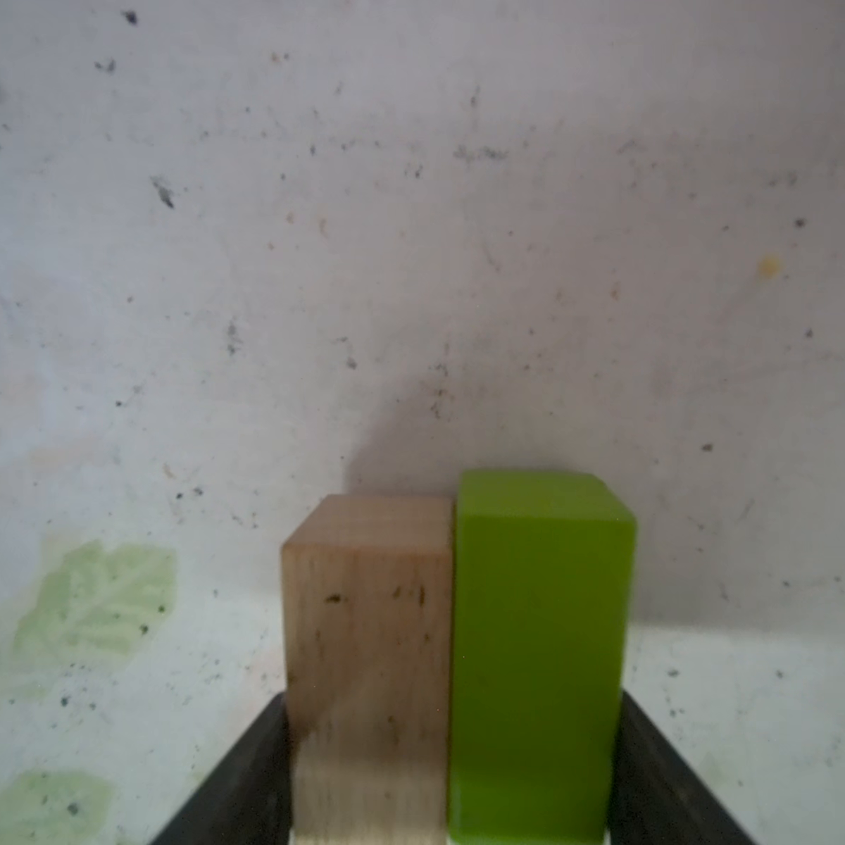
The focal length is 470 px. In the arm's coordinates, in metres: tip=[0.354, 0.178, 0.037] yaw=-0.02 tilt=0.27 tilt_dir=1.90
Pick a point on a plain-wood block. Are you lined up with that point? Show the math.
Plain-wood block: at (367, 558)
Going straight down, the gripper lands at: (445, 717)
Gap right in the picture ≈ -0.013 m
Gap up in the picture ≈ 0.036 m
Picture right, in the arm's axes = (cos(yaw), sin(yaw)) = (cos(-0.02), sin(-0.02)) = (1.000, -0.020)
Picture up, in the arm's axes = (-sin(yaw), cos(yaw)) = (0.020, 1.000)
Move = gap right × picture right + gap up × picture up = -0.013 × (1.000, -0.020) + 0.036 × (0.020, 1.000) = (-0.012, 0.036) m
Goal = tip + move = (0.354, 0.178) + (-0.012, 0.036) = (0.342, 0.214) m
Length of the move = √((-0.012)² + 0.036²) = 0.038 m
Lined up (within 0.02 m)? 0.038 ≥ 0.02, so no
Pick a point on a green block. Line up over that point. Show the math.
Green block: at (545, 532)
Going straight down, the gripper lands at: (445, 717)
Gap right in the picture ≈ 0.017 m
Gap up in the picture ≈ 0.040 m
Picture right, in the arm's axes = (cos(yaw), sin(yaw)) = (cos(-0.02), sin(-0.02)) = (1.000, -0.020)
Picture up, in the arm's axes = (-sin(yaw), cos(yaw)) = (0.020, 1.000)
Move = gap right × picture right + gap up × picture up = 0.017 × (1.000, -0.020) + 0.040 × (0.020, 1.000) = (0.018, 0.040) m
Goal = tip + move = (0.354, 0.178) + (0.018, 0.040) = (0.372, 0.218) m
Length of the move = √(0.018² + 0.040²) = 0.044 m
Lined up to begin with (within 0.02 m)? 0.044 ≥ 0.02, so no
